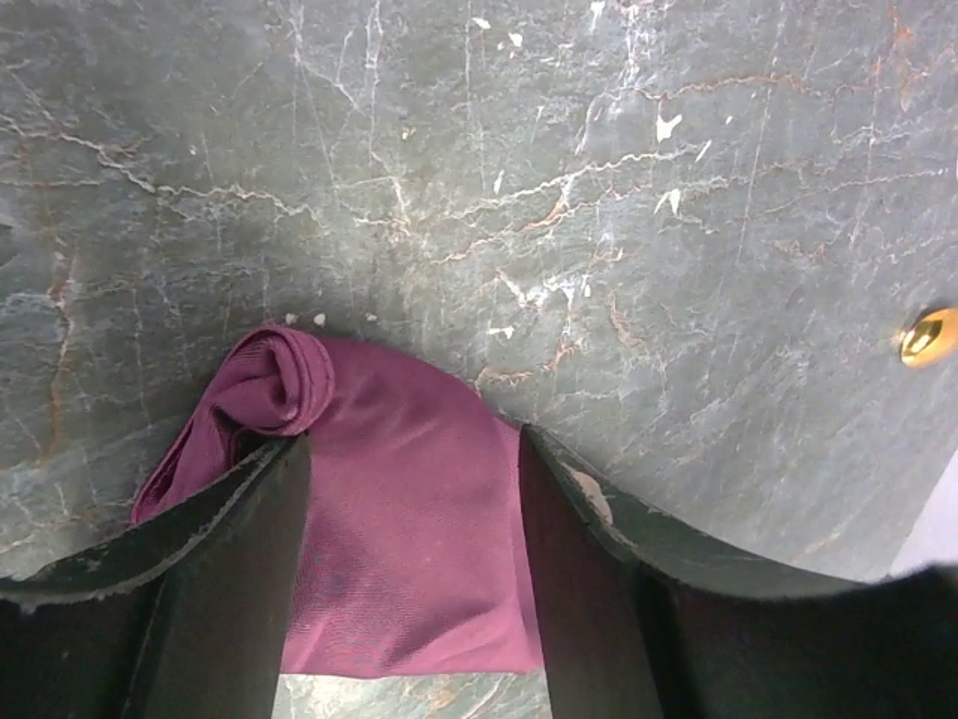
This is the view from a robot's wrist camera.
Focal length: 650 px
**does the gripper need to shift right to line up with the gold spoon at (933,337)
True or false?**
True

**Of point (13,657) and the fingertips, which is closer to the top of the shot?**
The fingertips

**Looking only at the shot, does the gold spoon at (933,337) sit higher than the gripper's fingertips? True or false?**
True

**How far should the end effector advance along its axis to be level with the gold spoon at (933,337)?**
About 183 mm

